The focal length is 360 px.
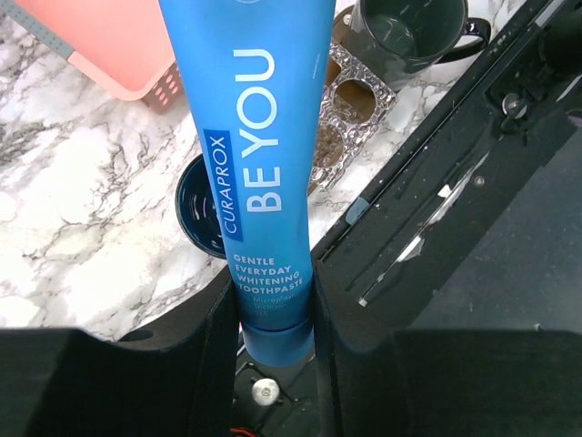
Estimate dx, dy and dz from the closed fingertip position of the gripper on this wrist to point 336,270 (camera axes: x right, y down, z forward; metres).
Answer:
(0.055, 0.035, 0.250)

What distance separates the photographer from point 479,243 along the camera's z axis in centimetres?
41.4

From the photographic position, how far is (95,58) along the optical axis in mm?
363

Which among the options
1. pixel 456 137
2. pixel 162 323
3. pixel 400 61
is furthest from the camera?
pixel 456 137

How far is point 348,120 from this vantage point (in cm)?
29.0

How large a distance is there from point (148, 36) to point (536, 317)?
1.782 ft

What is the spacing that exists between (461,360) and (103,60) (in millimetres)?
432

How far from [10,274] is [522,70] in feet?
1.997

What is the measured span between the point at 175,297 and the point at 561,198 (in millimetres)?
464

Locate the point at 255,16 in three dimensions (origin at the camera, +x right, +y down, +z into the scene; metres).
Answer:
(-0.009, -0.045, 0.077)

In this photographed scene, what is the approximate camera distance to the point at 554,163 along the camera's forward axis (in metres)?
0.425

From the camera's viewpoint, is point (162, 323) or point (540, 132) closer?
point (162, 323)

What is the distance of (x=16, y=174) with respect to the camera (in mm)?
357

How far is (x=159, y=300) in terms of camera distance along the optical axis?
1.231 feet

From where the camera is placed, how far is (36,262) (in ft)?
1.182

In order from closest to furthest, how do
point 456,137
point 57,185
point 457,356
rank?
point 457,356
point 57,185
point 456,137

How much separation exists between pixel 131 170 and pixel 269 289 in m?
0.316

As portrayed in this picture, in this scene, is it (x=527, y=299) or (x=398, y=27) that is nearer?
(x=398, y=27)

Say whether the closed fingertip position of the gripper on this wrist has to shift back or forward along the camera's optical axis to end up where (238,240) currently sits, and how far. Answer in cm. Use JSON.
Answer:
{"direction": "back", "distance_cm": 4.4}

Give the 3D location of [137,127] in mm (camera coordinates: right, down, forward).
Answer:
(-164, -100, 371)

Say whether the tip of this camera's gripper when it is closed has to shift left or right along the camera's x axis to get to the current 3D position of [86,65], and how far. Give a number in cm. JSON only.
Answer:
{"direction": "left", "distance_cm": 16.1}

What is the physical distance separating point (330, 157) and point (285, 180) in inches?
7.85

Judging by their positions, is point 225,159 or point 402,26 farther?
point 402,26

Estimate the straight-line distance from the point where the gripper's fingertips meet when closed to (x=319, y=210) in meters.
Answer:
0.251

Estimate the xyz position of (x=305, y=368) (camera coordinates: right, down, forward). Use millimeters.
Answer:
(1, 13, 33)

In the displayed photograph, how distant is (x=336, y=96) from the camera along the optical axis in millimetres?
288

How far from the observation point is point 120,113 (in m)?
0.369
